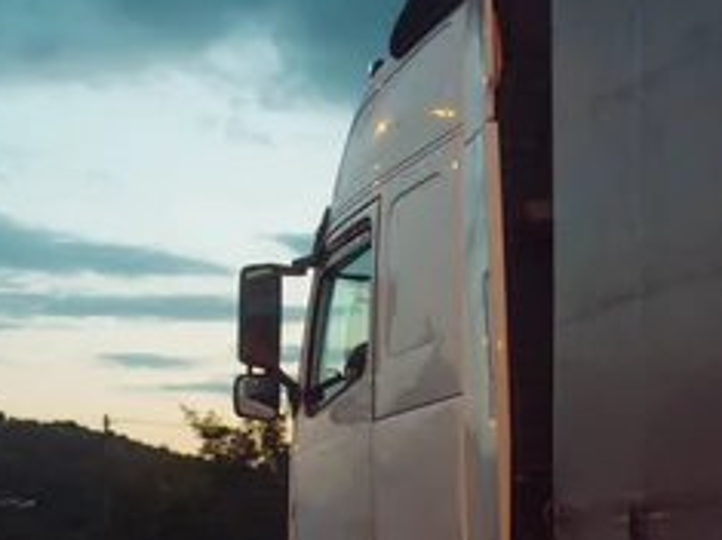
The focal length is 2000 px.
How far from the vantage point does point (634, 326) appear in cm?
634

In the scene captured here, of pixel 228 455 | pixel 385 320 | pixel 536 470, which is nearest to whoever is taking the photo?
pixel 536 470

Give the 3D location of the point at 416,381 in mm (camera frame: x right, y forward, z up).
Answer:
(228, 8221, -463)

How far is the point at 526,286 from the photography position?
751cm

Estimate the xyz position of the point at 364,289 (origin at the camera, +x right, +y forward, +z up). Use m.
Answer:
(0.01, 9.13, -0.09)

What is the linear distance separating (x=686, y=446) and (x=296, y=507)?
405 cm

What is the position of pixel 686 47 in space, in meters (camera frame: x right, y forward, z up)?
(0.99, 6.15, 0.68)

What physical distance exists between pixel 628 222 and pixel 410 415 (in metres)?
2.09

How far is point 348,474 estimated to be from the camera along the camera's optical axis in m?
8.98

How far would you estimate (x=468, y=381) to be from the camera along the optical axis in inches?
303

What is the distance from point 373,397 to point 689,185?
2.92 meters

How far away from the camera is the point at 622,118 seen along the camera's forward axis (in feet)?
21.3

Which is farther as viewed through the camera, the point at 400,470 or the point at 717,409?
the point at 400,470

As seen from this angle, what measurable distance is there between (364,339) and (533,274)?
1.60 metres

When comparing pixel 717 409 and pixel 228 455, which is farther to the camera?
pixel 228 455

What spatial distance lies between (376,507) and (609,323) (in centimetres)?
237

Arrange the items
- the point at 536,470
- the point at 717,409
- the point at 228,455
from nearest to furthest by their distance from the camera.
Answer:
the point at 717,409 < the point at 536,470 < the point at 228,455

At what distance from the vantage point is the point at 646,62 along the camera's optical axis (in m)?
6.38

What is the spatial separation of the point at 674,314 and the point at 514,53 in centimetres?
195

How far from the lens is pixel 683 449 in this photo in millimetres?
6009

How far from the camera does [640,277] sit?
6310 millimetres

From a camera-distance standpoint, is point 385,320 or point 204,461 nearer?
point 385,320

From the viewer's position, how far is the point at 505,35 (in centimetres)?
776
